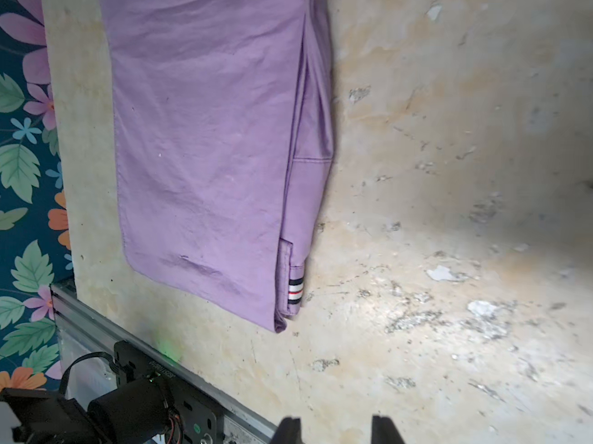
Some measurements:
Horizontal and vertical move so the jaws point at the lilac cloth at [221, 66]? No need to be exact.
7 centimeters left, 11 centimeters up
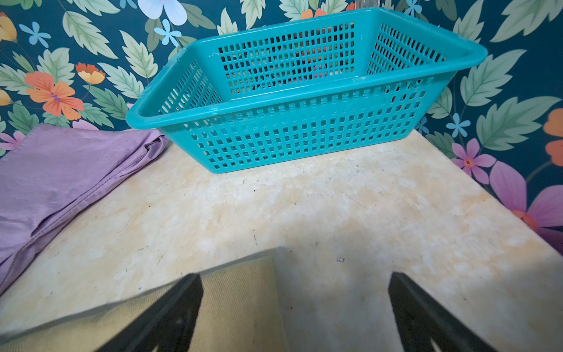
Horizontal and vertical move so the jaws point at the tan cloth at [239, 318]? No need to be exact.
3 centimeters left, 7 centimeters down
